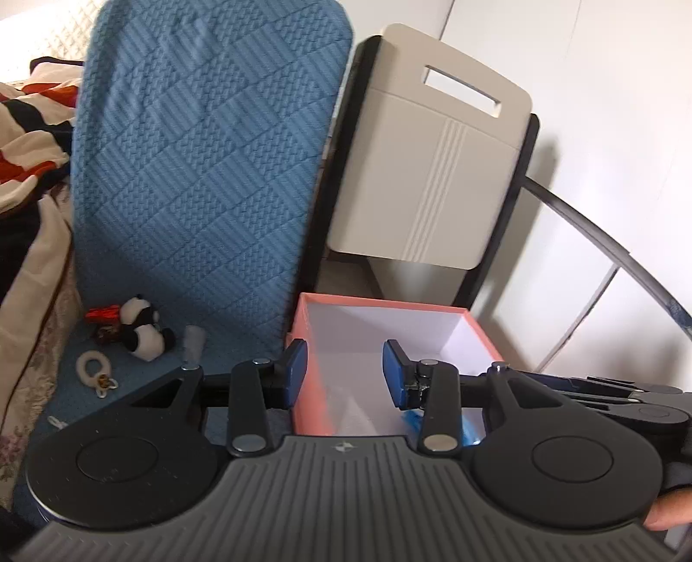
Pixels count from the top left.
[request] I want to know how far point (478,248) is from the camera. In mm, please. Format: JSON
[reply] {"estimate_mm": 547}
[request] need distance point (117,210) to point (536,155)
In mm, please. Format: JSON
[reply] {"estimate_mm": 812}
[request] Find the distance between point (533,407) and the camera. In mm, please. Format: JSON
[reply] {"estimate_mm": 76}
[request] Quick one: point (510,319) or point (196,398), which is farther out from the camera? Format: JSON
[reply] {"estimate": "point (510,319)"}
[request] Depth to point (475,292), please. In mm, please. Format: JSON
[reply] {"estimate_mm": 585}
[request] how far away is point (117,210) from the camera in this shot
In mm, please. Format: JSON
[reply] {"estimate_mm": 362}
[request] Guess how far point (536,155) is from the lens. In mm, please. Format: JSON
[reply] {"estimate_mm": 615}
[request] Kindly provide the distance between point (478,248) and point (475,292). In mm, please. Format: JSON
[reply] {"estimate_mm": 89}
